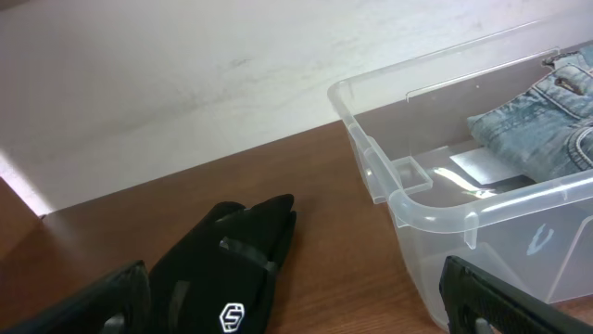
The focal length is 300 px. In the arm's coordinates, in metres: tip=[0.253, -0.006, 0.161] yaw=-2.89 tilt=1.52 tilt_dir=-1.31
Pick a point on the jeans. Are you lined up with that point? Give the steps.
Jeans: pixel (536, 130)
Spot straight below the gripper: below the image
Offset right in the image ~ 0.222 m
Offset up in the image ~ 0.216 m
Image right, in the arm's axes = (cos(yaw), sin(yaw)) = (cos(-2.89), sin(-2.89)) = (-0.969, -0.249)
Image up, in the arm's axes = (-sin(yaw), cos(yaw)) = (0.249, -0.969)
Move = offset right * image right + offset up * image up = 0.222 * (-0.969, -0.249) + 0.216 * (0.249, -0.969) = (-0.161, -0.265) m
Goal = tip + move = (0.253, -0.006) + (-0.161, -0.265) = (0.092, -0.271) m
Distance to move = sqrt((-0.161)**2 + (-0.265)**2) = 0.310 m
Lined up (within 0.02 m)? 0.310 >= 0.02, so no
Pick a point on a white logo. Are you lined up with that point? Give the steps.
White logo: pixel (233, 311)
Spot straight below the gripper: below the image
Offset right in the image ~ -0.092 m
Offset up in the image ~ 0.093 m
Image right, in the arm's axes = (cos(yaw), sin(yaw)) = (cos(-2.89), sin(-2.89)) = (-0.969, -0.249)
Image up, in the arm's axes = (-sin(yaw), cos(yaw)) = (0.249, -0.969)
Move = offset right * image right + offset up * image up = -0.092 * (-0.969, -0.249) + 0.093 * (0.249, -0.969) = (0.112, -0.067) m
Goal = tip + move = (0.253, -0.006) + (0.112, -0.067) = (0.365, -0.073) m
Distance to move = sqrt(0.112**2 + (-0.067)**2) = 0.131 m
Lined up (within 0.02 m)? 0.131 >= 0.02, so no
